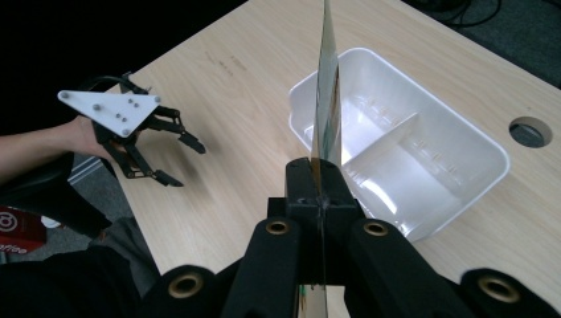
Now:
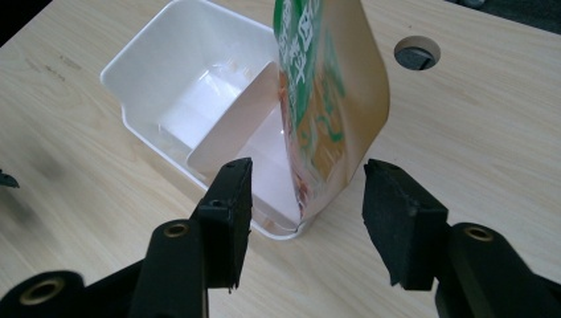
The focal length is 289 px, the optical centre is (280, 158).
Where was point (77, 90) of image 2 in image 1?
[241, 86]
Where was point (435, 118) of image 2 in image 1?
[534, 190]
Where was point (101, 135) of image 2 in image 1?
[255, 125]
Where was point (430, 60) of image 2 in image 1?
[539, 140]
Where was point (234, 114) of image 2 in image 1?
[377, 143]
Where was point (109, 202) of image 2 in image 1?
[254, 176]
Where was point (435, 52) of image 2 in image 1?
[547, 135]
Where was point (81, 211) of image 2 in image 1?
[232, 177]
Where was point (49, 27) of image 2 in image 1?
[226, 31]
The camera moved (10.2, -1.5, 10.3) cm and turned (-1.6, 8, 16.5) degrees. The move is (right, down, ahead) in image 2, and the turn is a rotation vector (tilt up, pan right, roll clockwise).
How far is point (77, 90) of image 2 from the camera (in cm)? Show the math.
In image 1: (241, 86)
Lens distortion: small
Corrected for the turn = (241, 86) rotated by (1.6, -8, -16.5) degrees = (178, 95)
Shift in x = 178 − 77 = 101 px
Pixels from centre = 178 − 280 = -102 px
Depth = (focal length × move right − pixels from centre × move ahead) ÷ shift = (289 × 10.2 − (-102) × 10.3) ÷ 101 = (2947.8 − (-1050.6)) ÷ 101 = 3998.4 ÷ 101 = 39.6 cm
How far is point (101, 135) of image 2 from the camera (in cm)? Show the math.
In image 1: (255, 125)
Lens distortion: small
Corrected for the turn = (255, 125) rotated by (1.6, -8, -16.5) degrees = (204, 131)
Shift in x = 204 − 101 = 103 px
Pixels from centre = 204 − 280 = -76 px
Depth = (focal length × move right − pixels from centre × move ahead) ÷ shift = (289 × 10.2 − (-76) × 10.3) ÷ 103 = (2947.8 − (-782.8)) ÷ 103 = 3730.6 ÷ 103 = 36.2 cm
